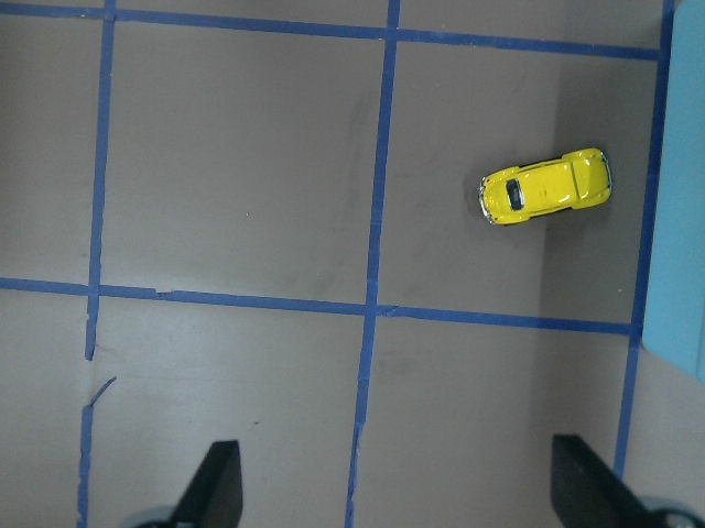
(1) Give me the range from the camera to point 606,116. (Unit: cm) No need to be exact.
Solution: 45 cm
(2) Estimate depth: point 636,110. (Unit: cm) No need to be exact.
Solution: 45 cm
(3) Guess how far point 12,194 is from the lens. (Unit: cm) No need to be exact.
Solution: 45 cm
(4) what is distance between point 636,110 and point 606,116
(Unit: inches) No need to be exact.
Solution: 1 in
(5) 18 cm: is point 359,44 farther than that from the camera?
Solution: Yep
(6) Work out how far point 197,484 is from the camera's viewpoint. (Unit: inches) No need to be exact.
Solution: 5 in
